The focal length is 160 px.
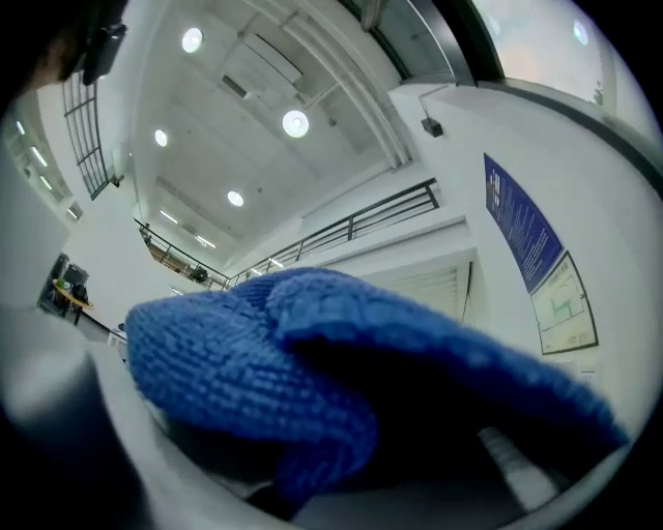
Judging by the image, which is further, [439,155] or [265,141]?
[265,141]

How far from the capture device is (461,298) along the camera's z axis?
6.789 feet

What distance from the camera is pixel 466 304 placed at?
2043mm

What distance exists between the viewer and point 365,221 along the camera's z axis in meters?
2.406

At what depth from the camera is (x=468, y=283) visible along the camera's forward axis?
1.585m

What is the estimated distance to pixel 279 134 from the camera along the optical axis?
2.967 meters

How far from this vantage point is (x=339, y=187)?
3.531 m

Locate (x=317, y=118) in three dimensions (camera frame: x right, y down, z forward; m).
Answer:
(-0.338, -3.248, 2.765)

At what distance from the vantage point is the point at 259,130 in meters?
2.863

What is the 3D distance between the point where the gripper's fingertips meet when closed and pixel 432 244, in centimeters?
151.5

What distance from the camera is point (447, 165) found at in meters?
0.965

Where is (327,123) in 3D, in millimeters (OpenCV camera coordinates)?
(-106, -3137, 2833)

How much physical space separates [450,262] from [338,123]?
3.650 metres

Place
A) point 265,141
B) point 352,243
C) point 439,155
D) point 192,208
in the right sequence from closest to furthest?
point 439,155 → point 352,243 → point 265,141 → point 192,208

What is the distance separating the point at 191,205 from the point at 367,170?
18.914 ft

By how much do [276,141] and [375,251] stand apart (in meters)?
3.621

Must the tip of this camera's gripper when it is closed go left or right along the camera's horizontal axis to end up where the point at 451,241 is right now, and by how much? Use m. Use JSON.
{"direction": "right", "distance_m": 1.047}

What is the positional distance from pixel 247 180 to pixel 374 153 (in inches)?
135.25

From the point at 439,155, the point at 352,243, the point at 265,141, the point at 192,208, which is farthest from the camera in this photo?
the point at 192,208

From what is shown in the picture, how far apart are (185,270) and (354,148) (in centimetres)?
664.2

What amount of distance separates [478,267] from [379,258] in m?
0.965

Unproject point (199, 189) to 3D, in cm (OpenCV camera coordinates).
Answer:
(-421.9, -232.8, 381.5)

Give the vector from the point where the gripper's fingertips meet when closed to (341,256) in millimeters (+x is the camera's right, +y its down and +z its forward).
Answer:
(116, -142, 1850)

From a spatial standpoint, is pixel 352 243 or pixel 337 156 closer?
pixel 352 243

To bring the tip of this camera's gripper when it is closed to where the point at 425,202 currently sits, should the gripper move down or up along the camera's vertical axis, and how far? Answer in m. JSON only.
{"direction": "up", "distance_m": 0.839}

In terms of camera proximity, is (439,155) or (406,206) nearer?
(439,155)

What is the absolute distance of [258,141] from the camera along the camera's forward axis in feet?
10.003
